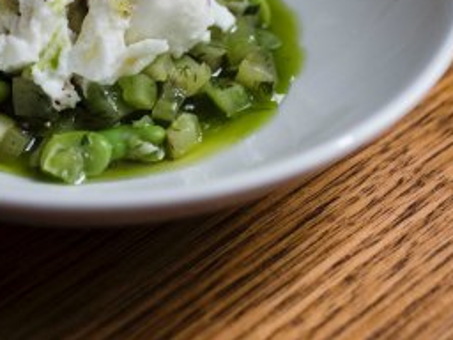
[request] For this image, determine the depth of the green sauce at <122, 169>.
(A) 476 mm (B) 227 mm
[reply] (A)
[request] Camera-to-point <432, 208> range?
(A) 2016 mm (B) 471 mm (C) 975 mm
[reply] (B)
[request] Say the depth of the diced green vegetable at <75, 156>.
(A) 470 mm (B) 220 mm (C) 103 mm
[reply] (A)
[request] Find out if the food on plate at <89, 41> is farther than 300 mm from the camera
(A) No (B) Yes
[reply] (B)
